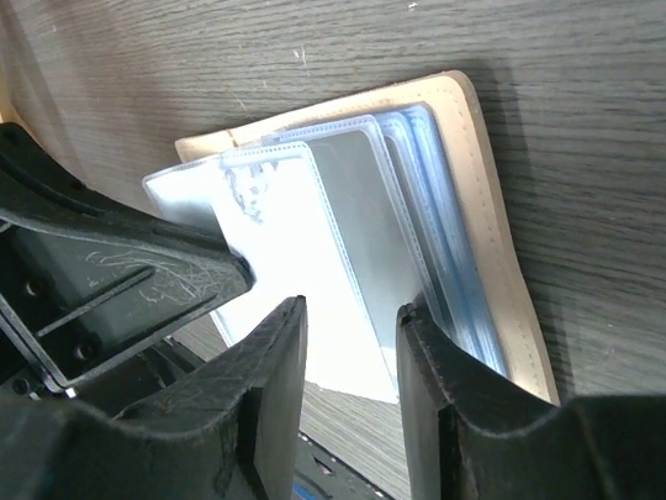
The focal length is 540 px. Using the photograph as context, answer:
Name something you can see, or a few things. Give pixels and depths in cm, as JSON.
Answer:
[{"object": "tan card holder", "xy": [486, 179], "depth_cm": 11.4}, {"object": "thin glossy credit card", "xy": [307, 278], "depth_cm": 17.5}]

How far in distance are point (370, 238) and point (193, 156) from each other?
0.369ft

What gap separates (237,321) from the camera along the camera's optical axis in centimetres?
22.0

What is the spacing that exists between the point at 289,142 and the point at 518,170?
66 mm

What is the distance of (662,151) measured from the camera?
3.58 inches

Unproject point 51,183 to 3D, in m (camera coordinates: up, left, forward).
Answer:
(0.025, 0.106, 0.206)

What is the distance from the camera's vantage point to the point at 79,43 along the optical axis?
0.903ft

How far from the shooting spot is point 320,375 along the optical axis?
7.90 inches

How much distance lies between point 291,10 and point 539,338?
10.8 cm

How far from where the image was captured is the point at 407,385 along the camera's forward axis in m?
0.109

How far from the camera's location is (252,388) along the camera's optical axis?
8.5cm

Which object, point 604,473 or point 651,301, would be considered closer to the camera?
point 604,473

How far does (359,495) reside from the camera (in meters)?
0.270

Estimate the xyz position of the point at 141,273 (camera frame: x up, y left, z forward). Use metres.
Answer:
(-0.008, 0.067, 0.192)

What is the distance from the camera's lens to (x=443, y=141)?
119 millimetres

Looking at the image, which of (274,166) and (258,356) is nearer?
(258,356)

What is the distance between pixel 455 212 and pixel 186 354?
31.6 centimetres

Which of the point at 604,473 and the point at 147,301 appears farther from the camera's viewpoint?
the point at 147,301
